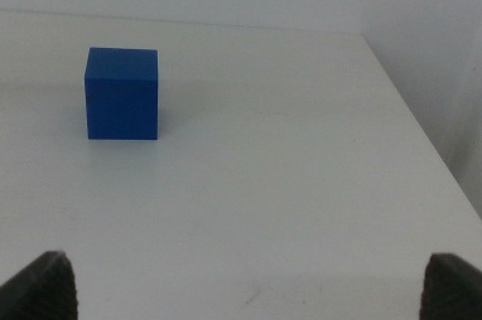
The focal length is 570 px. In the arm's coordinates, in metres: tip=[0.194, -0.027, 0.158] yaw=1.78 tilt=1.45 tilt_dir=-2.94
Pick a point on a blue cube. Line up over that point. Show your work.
Blue cube: at (123, 68)
Going straight down, the gripper lands: below the picture
Error right in the picture ≈ -0.077 m
Error up in the picture ≈ 0.308 m
Picture right, in the arm's axes = (cos(yaw), sin(yaw)) = (cos(1.78), sin(1.78)) = (-0.208, 0.978)
Picture up, in the arm's axes = (-sin(yaw), cos(yaw)) = (-0.978, -0.208)
Move = error right × picture right + error up × picture up = -0.077 × (-0.208, 0.978) + 0.308 × (-0.978, -0.208) = (-0.285, -0.139) m
Goal = tip + move = (0.194, -0.027) + (-0.285, -0.139) = (-0.091, -0.166) m
Length of the move = √((-0.285)² + (-0.139)²) = 0.317 m
Lined up to begin with (within 0.02 m)? 0.317 ≥ 0.02, so no
